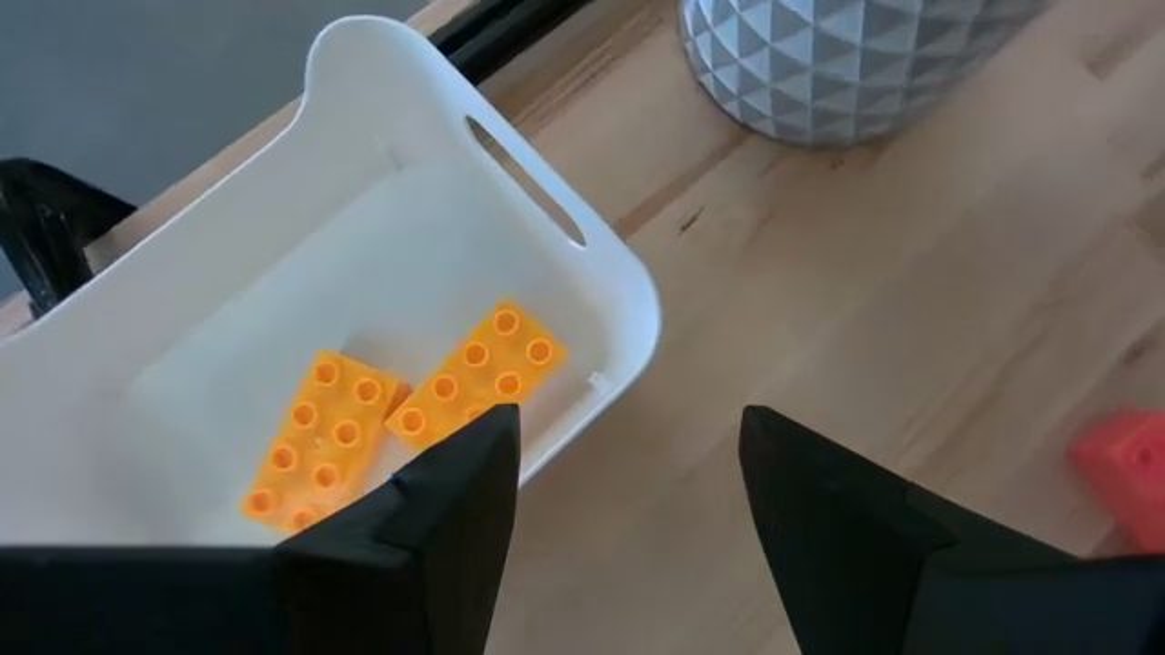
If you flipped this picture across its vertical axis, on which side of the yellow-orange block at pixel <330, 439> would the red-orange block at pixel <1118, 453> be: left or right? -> Left.
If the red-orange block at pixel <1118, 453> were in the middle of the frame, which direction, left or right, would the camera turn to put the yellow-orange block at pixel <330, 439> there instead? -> Left.
